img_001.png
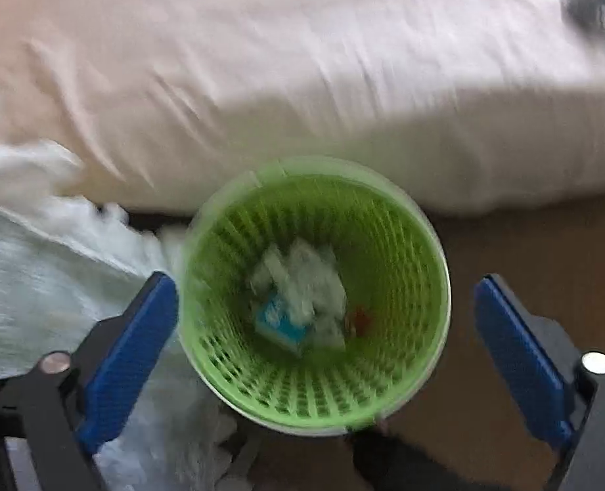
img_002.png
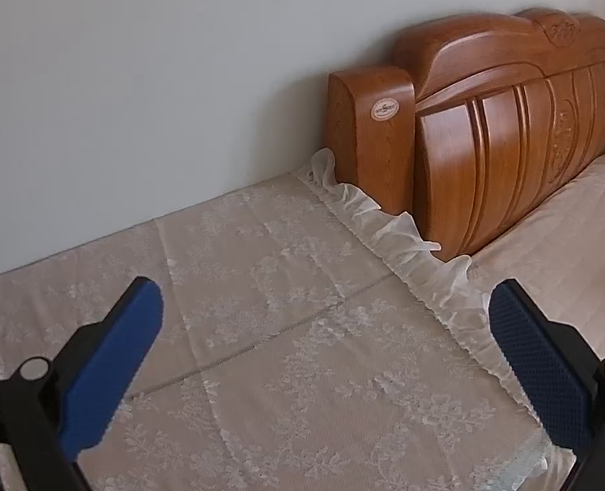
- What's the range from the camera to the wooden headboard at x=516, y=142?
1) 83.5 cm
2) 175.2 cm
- 1) 83.5 cm
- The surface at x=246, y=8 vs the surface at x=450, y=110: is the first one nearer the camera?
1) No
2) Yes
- 2) Yes
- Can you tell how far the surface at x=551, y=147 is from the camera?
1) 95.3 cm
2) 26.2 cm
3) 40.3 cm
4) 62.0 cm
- 1) 95.3 cm
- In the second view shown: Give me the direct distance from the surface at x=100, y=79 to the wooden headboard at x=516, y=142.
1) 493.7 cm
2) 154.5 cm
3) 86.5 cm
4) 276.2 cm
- 3) 86.5 cm
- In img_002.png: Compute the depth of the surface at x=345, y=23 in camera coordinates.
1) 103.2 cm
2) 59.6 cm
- 2) 59.6 cm
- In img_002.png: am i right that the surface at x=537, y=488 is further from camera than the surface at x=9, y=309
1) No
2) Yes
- 2) Yes
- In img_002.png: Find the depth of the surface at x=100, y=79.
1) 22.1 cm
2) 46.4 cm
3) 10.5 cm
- 2) 46.4 cm
